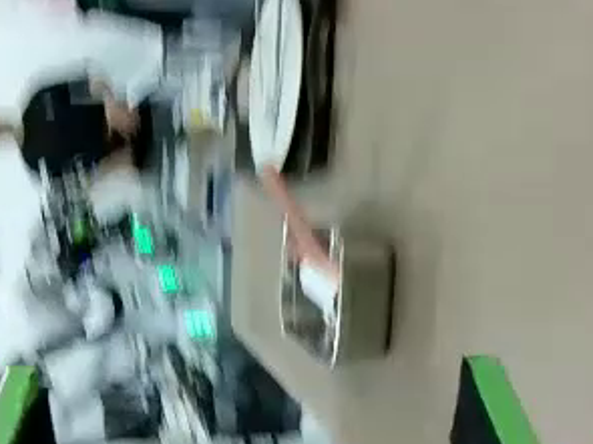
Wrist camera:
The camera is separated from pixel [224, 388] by 2.290m.
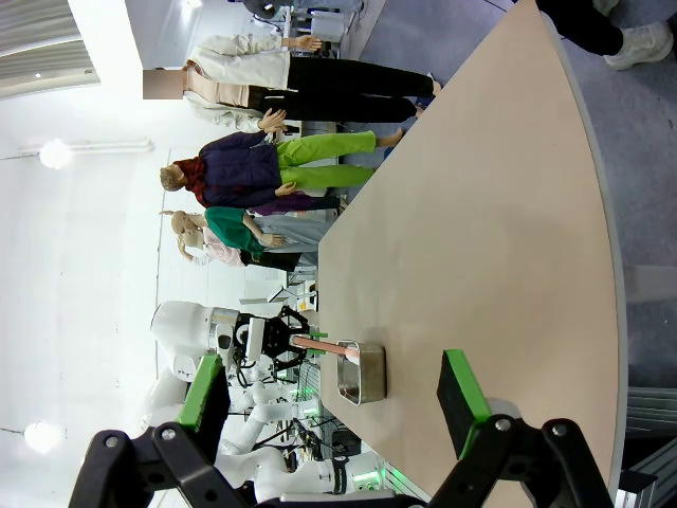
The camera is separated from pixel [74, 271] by 4.208m.
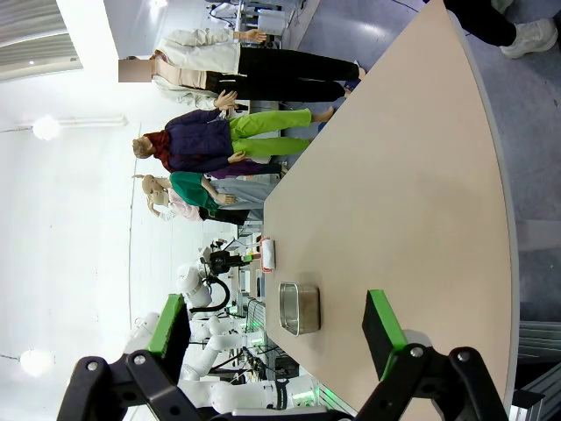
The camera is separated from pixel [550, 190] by 0.808m.
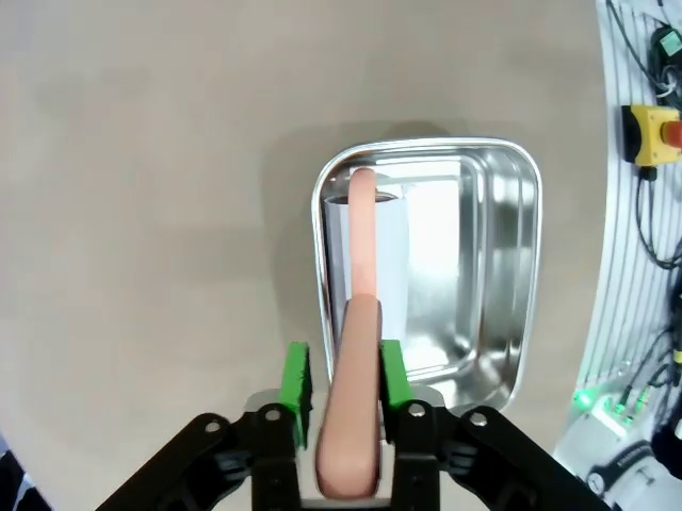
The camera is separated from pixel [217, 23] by 0.193m.
